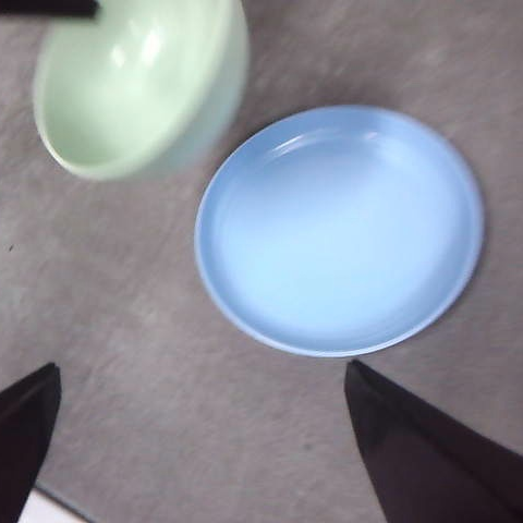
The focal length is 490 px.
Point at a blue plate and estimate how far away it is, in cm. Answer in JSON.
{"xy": [340, 223], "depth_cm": 38.4}
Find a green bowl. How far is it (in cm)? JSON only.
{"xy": [140, 86], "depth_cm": 33.9}
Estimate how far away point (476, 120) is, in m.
0.39
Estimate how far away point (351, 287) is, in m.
0.36
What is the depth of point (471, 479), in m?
0.07
